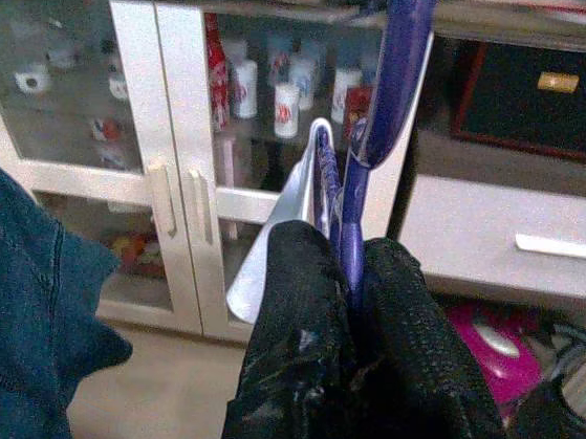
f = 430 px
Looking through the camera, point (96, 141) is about 79.7 cm away.
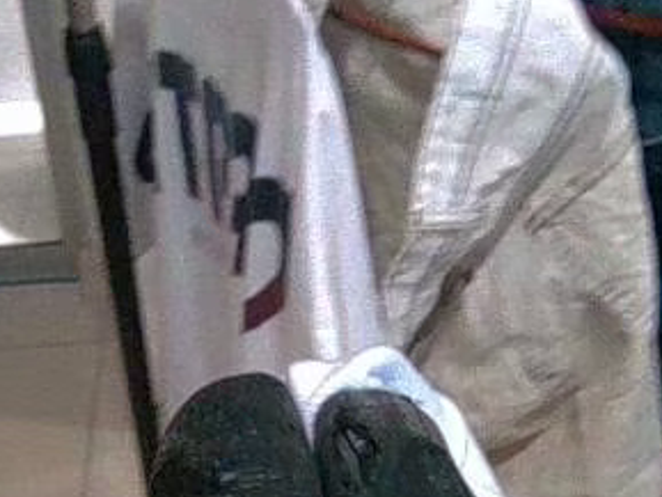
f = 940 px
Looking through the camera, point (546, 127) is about 52.5 cm away.
